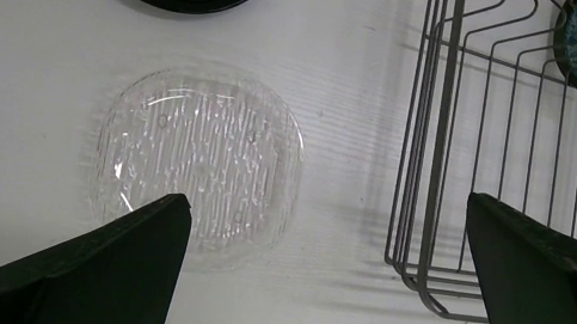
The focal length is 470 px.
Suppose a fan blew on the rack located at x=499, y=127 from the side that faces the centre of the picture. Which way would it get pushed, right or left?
right
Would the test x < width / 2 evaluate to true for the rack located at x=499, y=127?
no
